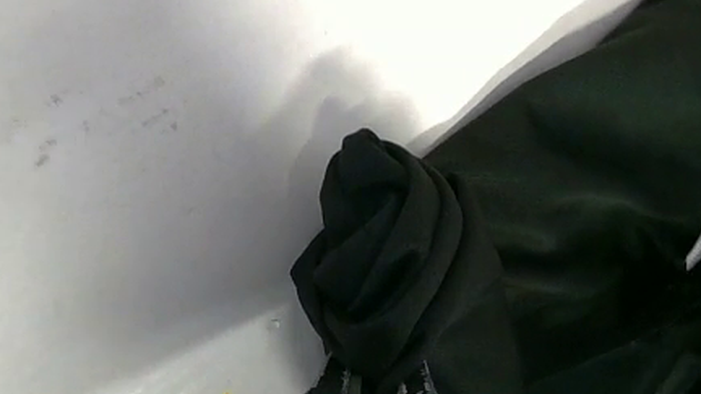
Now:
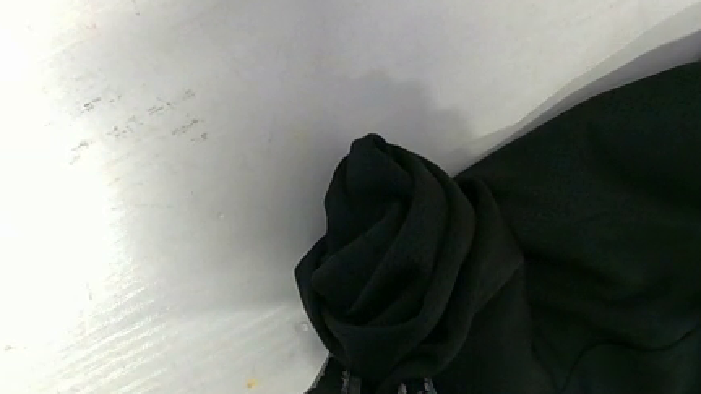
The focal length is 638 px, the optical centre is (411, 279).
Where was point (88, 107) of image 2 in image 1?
[56, 101]
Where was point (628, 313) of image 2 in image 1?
[567, 278]
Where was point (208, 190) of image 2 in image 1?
[179, 185]
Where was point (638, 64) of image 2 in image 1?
[551, 43]
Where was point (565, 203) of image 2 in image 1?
[506, 175]
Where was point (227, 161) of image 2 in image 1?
[198, 152]
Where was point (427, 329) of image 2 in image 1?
moved
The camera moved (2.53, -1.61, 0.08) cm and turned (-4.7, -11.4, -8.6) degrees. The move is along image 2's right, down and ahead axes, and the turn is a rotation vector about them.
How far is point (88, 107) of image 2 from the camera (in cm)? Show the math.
Same point in image 1: (56, 101)
Lens distortion: small
With the camera's turn undone = (56, 101) rotated by (4.7, 11.4, 8.6) degrees = (231, 20)
Shift in x = 231 - 88 = 143 px
Pixels from centre = 231 - 411 = -180 px
Depth = (focal length * move right - pixels from centre * move ahead) / shift = (638 * 2.53 - (-180) * 0.08) / 143 = (1614.14 - (-14.4)) / 143 = 1628.54 / 143 = 11.4 cm
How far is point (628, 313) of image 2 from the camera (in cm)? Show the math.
Same point in image 1: (567, 278)
Lens distortion: small
With the camera's turn undone = (567, 278) rotated by (4.7, 11.4, 8.6) degrees = (713, 259)
Shift in x = 713 - 628 = 85 px
Pixels from centre = 713 - 411 = 302 px
Depth = (focal length * move right - pixels from centre * move ahead) / shift = (638 * 2.53 - 302 * 0.08) / 85 = (1614.14 - 24.16) / 85 = 1589.98 / 85 = 18.7 cm
